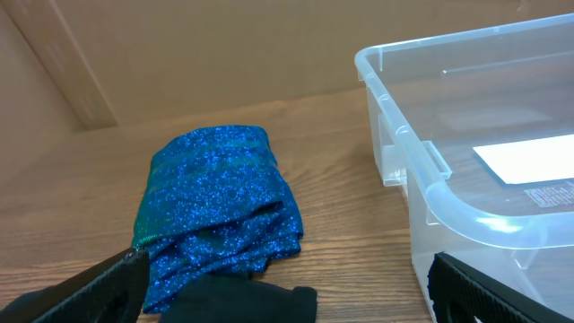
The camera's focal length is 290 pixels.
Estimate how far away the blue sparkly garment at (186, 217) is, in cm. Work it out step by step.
True size ≈ 16.0 cm
Endpoints: (133, 239), (283, 179)
Size in pixels = sqrt((283 - 133)^2 + (239 - 179)^2) = 162 px
Distance = focal length * true size / size in pixels = 290 * 16.0 / 162 = 28.6 cm
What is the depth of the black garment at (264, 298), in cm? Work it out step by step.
True size ≈ 11.1 cm
Endpoints: (177, 298), (316, 298)
Size in pixels = 316 - 177 = 139 px
Distance = focal length * true size / size in pixels = 290 * 11.1 / 139 = 23.2 cm
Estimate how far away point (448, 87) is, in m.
0.336
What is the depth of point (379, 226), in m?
0.289
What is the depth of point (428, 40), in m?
0.314
